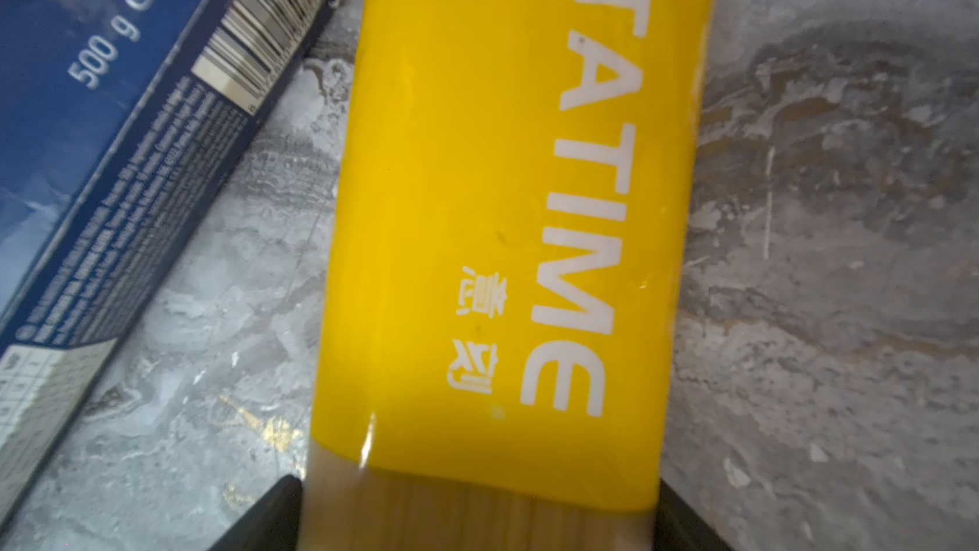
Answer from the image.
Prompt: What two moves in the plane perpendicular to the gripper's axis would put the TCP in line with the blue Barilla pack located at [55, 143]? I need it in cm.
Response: left 8.6 cm / up 7.5 cm

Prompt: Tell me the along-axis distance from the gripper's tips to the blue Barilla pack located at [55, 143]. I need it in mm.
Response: 20 mm

